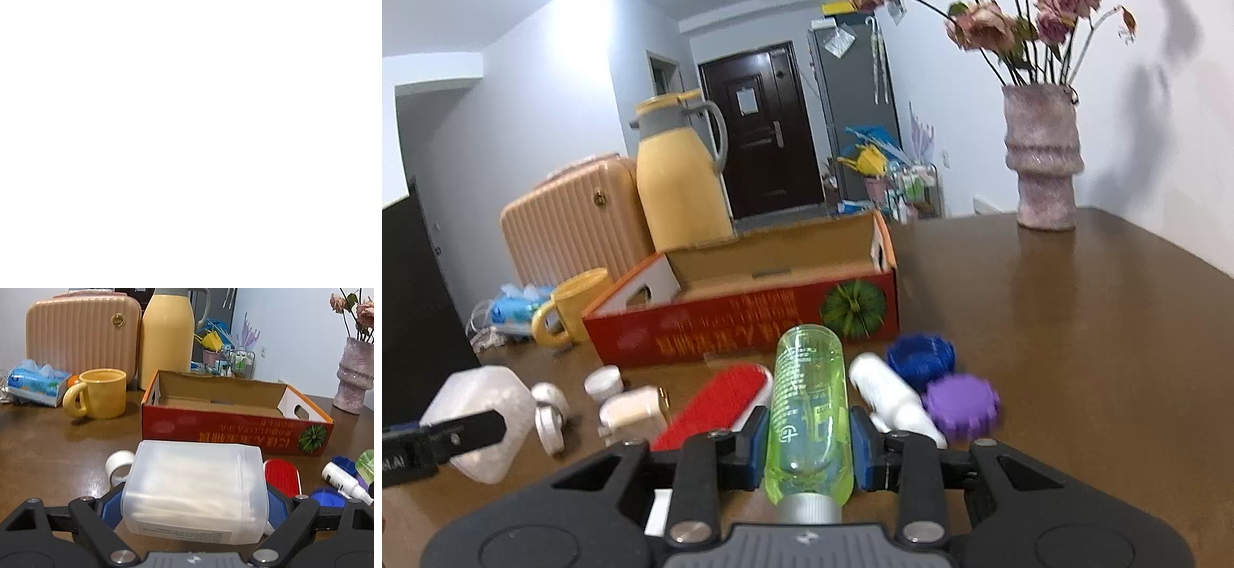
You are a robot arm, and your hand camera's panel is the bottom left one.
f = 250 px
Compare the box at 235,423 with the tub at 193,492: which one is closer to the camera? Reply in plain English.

Depth-wise, of the box at 235,423 and the tub at 193,492, the nearer is the tub.

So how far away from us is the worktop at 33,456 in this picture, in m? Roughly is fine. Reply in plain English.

The camera is separated from the worktop at 33,456 by 0.31 m.

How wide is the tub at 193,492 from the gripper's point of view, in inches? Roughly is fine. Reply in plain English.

A grasp on the tub at 193,492 requires a jaw opening of about 3 in.

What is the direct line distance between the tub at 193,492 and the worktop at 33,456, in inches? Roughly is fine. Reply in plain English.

The actual distance between the tub at 193,492 and the worktop at 33,456 is close to 12 in.

